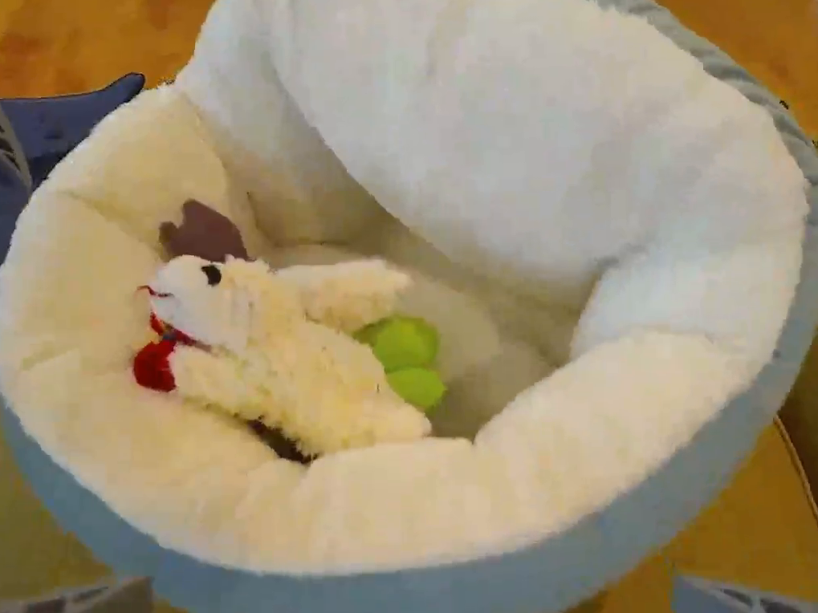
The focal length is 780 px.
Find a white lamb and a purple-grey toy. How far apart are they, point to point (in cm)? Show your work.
White lamb: at (289, 354), depth: about 39.9 cm
Purple-grey toy: at (202, 230), depth: about 54.7 cm
Difference across the image: about 12.5 cm
Depth difference = 54.7 - 39.9 = 14.8 cm
Straight-line distance = sqrt(difference across the image^2 + depth difference^2) = sqrt(12.5^2 + 14.8^2) = 19.4 cm
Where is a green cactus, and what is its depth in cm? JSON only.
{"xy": [407, 354], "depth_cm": 48.8}
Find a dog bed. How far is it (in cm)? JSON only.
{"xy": [676, 521], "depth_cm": 35.9}
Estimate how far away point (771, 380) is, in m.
0.36
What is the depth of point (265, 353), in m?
0.40
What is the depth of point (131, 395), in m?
0.40
